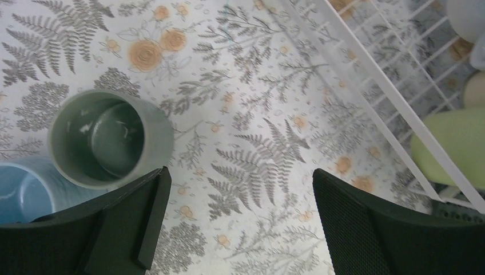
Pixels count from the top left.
Input: For a loop over y counting up from 0 in top-left-origin pixel coordinates, which is reached first, the crowding blue mug at (38,193) or the ribbed grey mug at (110,137)?
Output: the ribbed grey mug
Input: If y coordinates were measured upward from the bottom edge of the photo, which of the crowding blue mug at (38,193) or the ribbed grey mug at (110,137) would have the larger y?
Output: the ribbed grey mug
Input: Is the ribbed grey mug at (110,137) inside a full-height crop that spans from the image's right edge to the gripper?
Output: no
Input: Where should a robot be, right or left of the crowding blue mug at (38,193), to pull it away from the side edge of the picture it's nearest?
Output: right
